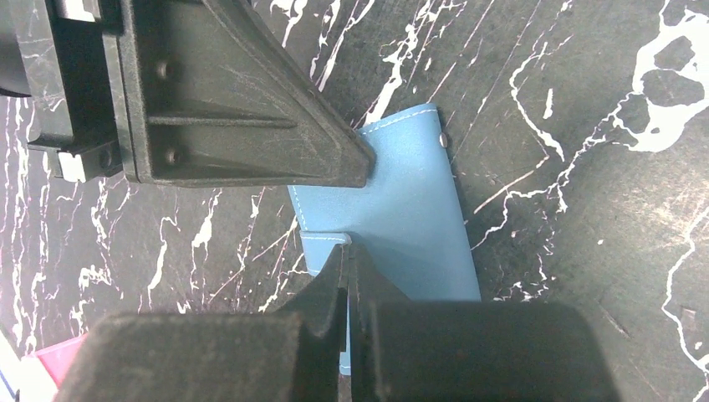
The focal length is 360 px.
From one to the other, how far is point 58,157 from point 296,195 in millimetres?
86

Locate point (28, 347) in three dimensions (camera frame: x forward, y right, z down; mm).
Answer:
(449, -409, 177)

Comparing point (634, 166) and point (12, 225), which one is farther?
point (12, 225)

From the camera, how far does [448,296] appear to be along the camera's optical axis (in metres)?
0.152

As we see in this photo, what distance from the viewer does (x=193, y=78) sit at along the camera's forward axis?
126 millimetres

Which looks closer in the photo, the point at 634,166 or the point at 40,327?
the point at 634,166

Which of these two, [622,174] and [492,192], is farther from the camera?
[492,192]

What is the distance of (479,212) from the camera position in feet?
0.506

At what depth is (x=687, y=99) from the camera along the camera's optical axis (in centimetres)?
11.7

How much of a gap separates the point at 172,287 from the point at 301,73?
0.703 feet

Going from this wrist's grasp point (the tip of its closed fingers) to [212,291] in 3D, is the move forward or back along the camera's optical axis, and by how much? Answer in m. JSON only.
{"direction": "forward", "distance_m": 0.101}

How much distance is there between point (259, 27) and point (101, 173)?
72mm

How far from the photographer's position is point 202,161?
0.138 m

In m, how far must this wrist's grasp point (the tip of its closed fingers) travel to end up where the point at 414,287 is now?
0.038

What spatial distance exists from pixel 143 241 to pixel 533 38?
0.296 m

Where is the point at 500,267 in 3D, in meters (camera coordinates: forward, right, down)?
(0.153, 0.061, 0.026)

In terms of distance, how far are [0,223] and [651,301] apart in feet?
2.068

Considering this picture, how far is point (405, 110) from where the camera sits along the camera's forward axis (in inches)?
5.90

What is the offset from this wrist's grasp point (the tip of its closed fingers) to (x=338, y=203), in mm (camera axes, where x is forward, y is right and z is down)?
(12, 0, -18)

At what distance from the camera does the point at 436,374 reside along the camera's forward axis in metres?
0.030

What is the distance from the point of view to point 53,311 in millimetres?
396

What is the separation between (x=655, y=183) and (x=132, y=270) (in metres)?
0.346

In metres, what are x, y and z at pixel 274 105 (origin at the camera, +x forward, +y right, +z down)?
(0.132, -0.029, -0.036)

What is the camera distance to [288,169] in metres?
0.143

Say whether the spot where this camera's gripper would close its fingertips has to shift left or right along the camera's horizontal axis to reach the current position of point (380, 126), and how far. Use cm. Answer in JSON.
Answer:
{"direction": "right", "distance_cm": 1.9}
